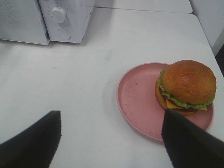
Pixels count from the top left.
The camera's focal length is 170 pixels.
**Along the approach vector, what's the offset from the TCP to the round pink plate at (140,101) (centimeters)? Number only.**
25.9

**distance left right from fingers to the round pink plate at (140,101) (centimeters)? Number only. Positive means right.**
7.1

